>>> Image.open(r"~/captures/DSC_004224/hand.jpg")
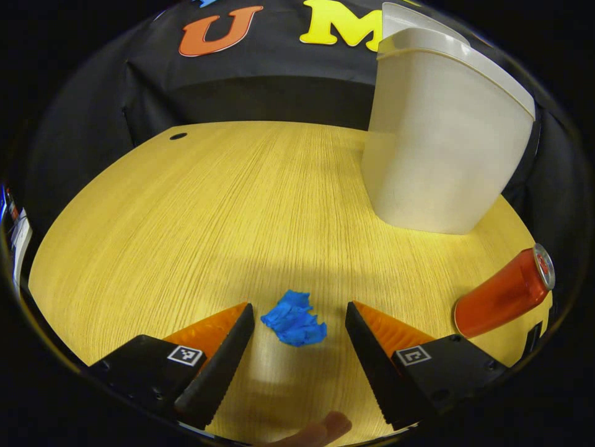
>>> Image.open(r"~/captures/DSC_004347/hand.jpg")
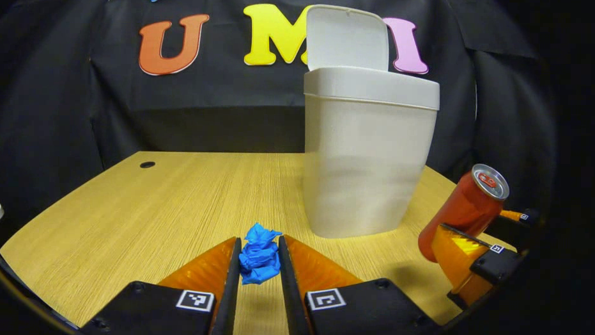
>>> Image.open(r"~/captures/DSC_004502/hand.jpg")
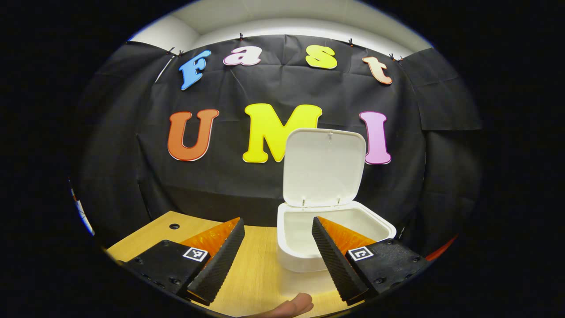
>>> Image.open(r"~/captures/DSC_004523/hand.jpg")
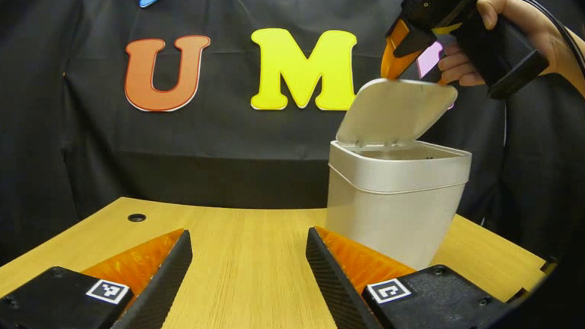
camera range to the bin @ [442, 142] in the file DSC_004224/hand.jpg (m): 0.13
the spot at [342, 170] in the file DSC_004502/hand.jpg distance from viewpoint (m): 0.30
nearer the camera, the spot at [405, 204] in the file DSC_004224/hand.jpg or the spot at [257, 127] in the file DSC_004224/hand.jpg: spot at [405, 204] in the file DSC_004224/hand.jpg
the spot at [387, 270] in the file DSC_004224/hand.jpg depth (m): 0.17
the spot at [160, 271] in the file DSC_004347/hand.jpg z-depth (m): 0.20
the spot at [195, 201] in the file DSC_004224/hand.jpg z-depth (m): 0.23
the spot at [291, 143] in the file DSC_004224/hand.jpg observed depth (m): 0.37
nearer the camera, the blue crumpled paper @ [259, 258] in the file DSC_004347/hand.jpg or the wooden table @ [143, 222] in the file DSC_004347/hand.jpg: blue crumpled paper
